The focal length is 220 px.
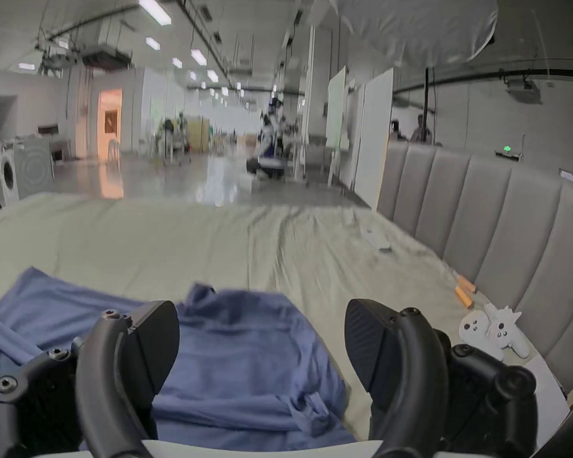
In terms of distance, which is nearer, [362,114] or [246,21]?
[362,114]

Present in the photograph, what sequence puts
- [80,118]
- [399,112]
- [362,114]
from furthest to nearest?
1. [399,112]
2. [80,118]
3. [362,114]

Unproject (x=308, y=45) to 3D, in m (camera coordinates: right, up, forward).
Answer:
(0.825, 5.489, 5.103)

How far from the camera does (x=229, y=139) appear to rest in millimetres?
6396

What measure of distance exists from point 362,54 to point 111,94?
26.343 feet

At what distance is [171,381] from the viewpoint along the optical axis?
22.8 cm

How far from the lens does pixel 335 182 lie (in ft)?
13.934

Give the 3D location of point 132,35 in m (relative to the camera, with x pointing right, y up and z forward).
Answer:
(-4.560, 5.837, 3.673)

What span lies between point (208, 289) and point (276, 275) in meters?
0.181

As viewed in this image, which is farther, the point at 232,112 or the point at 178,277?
the point at 232,112

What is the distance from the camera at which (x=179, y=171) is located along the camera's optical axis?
4.115m

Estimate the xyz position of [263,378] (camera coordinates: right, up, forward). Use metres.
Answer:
(-0.026, -0.213, 0.267)

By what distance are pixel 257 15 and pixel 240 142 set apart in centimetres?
408.0

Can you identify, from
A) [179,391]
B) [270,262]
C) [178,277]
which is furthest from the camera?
[270,262]

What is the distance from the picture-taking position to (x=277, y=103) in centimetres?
370.6

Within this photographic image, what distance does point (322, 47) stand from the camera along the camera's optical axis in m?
4.530

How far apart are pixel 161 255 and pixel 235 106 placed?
720.3 centimetres

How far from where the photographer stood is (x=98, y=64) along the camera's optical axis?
3479 mm

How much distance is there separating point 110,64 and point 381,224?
7.984 meters

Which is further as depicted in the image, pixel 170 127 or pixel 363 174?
pixel 170 127

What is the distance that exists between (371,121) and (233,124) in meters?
5.123

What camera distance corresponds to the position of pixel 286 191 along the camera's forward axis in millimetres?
3278

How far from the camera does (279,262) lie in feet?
1.817
